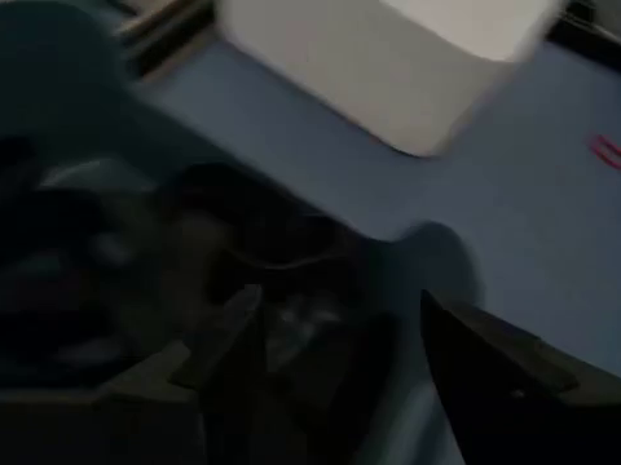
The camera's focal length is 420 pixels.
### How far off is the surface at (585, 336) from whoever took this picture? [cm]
approximately 22.8 cm

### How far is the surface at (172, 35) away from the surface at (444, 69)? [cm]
approximately 17.1 cm

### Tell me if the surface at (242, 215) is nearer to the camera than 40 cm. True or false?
true

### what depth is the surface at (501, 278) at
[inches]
approximately 9.3 in

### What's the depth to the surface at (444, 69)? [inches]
approximately 8.4 in

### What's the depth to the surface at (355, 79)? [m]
approximately 0.251 m

